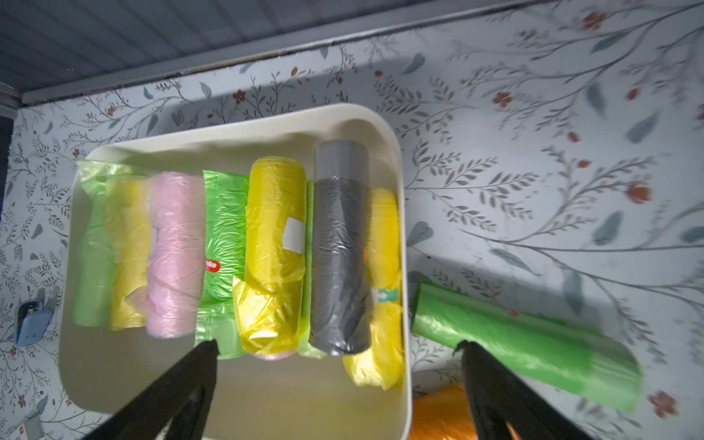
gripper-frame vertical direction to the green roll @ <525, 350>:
down
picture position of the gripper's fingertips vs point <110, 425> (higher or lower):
higher
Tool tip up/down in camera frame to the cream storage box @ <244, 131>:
up
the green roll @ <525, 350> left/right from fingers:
right by 137 millimeters
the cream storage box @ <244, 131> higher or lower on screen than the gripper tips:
higher
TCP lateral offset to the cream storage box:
left by 93 millimeters
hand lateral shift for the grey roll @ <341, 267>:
left by 1 millimeter
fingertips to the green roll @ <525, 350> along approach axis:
61 millimeters
